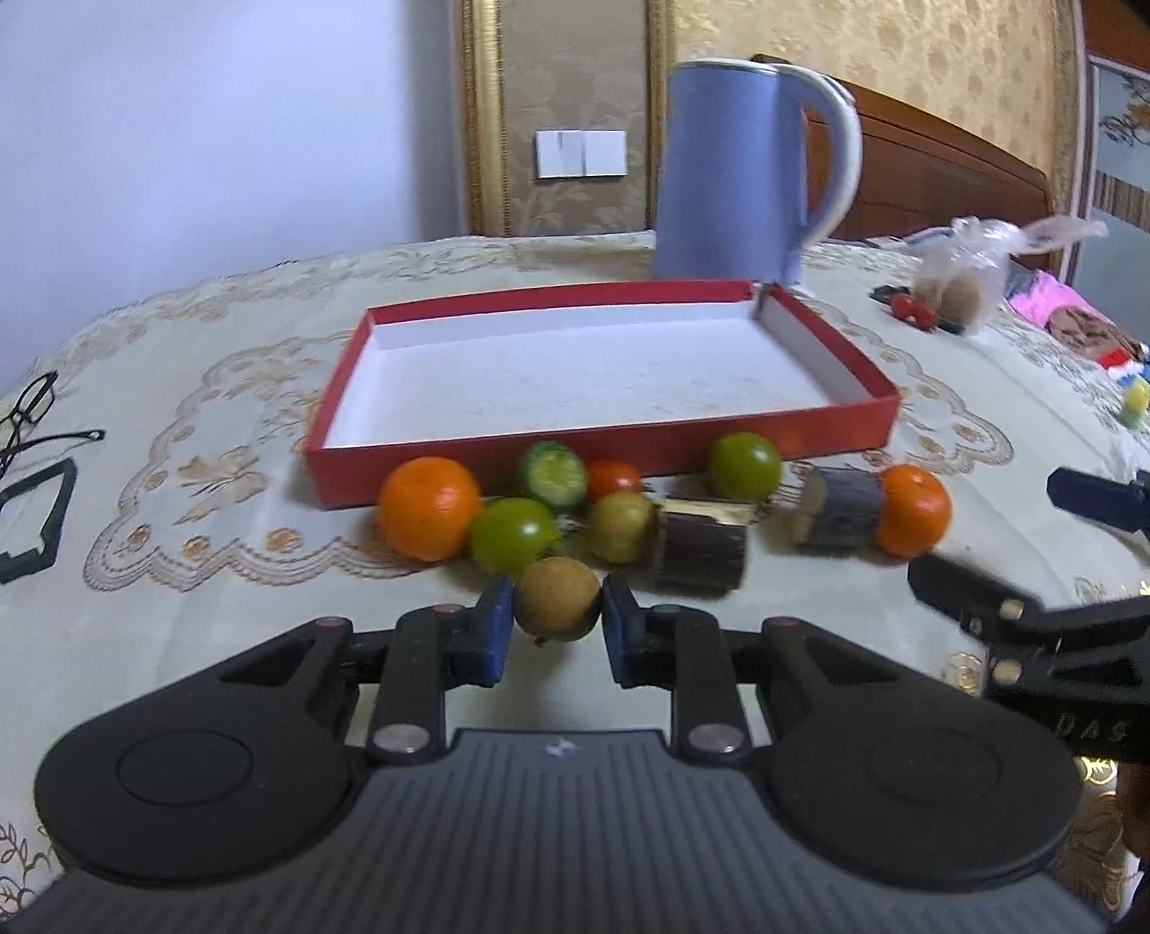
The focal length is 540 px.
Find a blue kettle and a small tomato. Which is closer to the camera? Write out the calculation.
Blue kettle: pixel (727, 166), depth: about 37.8 cm
Small tomato: pixel (613, 480), depth: about 21.4 cm
Depths: 21.4 < 37.8
Closer to the camera: small tomato
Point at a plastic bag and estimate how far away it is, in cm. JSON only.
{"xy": [964, 266], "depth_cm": 36.9}
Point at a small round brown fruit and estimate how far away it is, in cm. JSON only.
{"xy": [558, 600], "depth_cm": 12.5}
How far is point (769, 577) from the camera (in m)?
0.193
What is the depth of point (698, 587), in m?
0.190
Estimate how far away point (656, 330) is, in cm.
37.4
